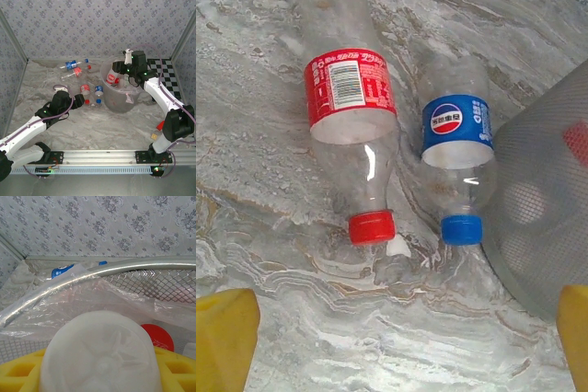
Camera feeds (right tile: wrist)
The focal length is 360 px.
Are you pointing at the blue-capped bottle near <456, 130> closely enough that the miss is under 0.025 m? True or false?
false

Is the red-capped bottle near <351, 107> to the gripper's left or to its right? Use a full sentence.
To reach the red-capped bottle near <351, 107>, the hand has to go left.

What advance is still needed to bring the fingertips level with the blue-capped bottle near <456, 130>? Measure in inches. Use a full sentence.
To be level with the blue-capped bottle near <456, 130>, the gripper must still advance 7.8 in.

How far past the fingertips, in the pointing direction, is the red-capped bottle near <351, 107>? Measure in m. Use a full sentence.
The remaining forward travel before the fingers are even with the red-capped bottle near <351, 107> is 0.157 m.

